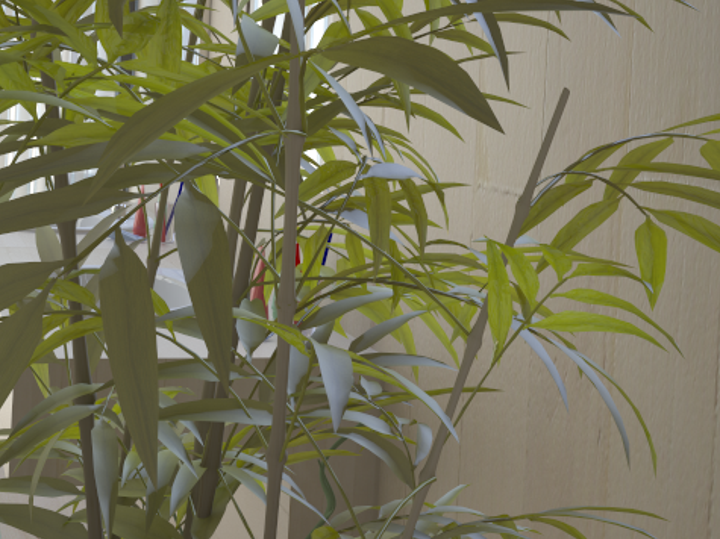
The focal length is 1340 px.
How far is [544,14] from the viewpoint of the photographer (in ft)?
4.91

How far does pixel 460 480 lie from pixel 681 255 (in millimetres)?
587

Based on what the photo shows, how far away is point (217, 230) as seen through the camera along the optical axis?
19.1 inches

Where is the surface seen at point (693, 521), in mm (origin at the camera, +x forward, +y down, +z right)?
(1226, 219, 292)

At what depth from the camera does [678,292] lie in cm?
124

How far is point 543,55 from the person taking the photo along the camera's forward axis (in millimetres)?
1501

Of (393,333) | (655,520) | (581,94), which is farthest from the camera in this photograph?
(581,94)

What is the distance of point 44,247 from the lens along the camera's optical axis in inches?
40.1

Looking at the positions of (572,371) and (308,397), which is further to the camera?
(572,371)

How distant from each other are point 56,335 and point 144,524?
147 millimetres

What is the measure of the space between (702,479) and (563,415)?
0.26m

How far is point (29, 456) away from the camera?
2.91 ft

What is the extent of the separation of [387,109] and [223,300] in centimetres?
156

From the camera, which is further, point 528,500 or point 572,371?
point 528,500

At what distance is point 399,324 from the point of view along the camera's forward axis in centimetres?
89

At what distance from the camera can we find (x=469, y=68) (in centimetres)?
170

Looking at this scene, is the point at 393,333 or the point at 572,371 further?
the point at 572,371

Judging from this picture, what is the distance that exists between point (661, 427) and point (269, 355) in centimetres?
80

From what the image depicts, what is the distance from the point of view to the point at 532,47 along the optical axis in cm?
153

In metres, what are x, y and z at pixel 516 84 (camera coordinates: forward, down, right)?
(1.57, -0.22, 0.18)

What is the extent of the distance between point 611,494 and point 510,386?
0.25m

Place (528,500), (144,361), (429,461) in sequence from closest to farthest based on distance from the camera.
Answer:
(144,361), (429,461), (528,500)

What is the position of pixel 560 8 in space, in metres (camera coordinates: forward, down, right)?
(0.42, -0.08, 0.06)
